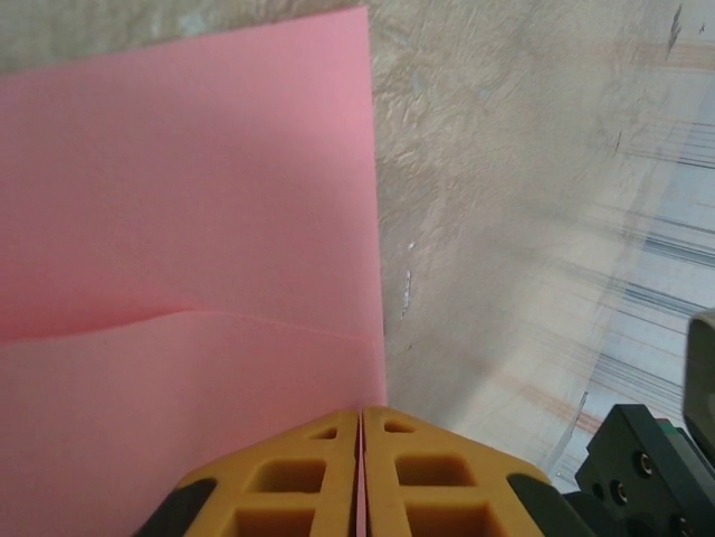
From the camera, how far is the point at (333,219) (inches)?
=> Around 2.8 in.
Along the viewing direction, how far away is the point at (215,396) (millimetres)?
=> Around 64 mm.
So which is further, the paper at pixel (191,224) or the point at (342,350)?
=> The point at (342,350).
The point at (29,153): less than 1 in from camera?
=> No.
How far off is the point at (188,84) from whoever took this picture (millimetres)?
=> Around 46 mm.
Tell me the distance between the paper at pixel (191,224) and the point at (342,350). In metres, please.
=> Around 0.042 m.
